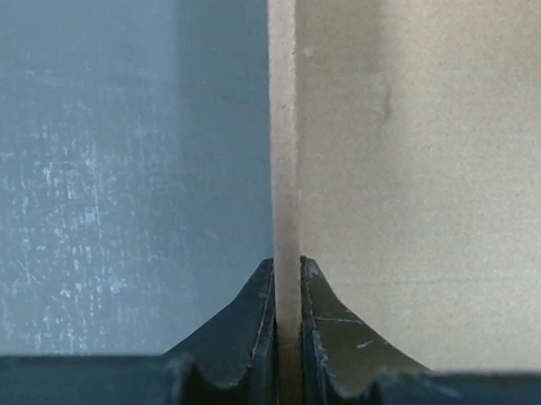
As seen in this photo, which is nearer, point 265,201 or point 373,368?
point 373,368

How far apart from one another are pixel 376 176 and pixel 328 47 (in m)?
0.043

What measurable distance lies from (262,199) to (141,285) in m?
0.046

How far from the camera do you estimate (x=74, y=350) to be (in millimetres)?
160

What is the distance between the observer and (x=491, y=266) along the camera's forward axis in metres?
0.161

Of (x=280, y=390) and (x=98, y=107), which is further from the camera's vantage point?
(x=98, y=107)

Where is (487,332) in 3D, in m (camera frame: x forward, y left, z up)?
(0.163, -0.072, -0.043)

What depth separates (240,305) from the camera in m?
0.108

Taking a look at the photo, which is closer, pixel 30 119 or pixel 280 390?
pixel 280 390

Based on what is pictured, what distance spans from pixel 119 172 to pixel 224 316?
7.2 cm

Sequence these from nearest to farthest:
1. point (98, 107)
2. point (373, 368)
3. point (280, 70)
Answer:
point (373, 368)
point (280, 70)
point (98, 107)

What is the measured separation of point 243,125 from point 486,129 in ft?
0.252

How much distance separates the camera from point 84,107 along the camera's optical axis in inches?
5.93

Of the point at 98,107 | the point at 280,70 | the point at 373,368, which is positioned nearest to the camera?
the point at 373,368

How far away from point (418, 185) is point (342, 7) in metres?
0.061

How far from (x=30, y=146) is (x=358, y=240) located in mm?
105

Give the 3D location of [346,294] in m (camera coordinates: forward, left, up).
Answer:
(0.164, -0.025, -0.030)

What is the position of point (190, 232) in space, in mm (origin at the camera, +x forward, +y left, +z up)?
(155, 24, -9)

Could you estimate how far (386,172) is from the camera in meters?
0.161

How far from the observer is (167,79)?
0.150 metres

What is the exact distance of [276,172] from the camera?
0.100 m

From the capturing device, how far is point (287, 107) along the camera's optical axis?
0.099 metres

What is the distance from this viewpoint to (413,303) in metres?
0.163
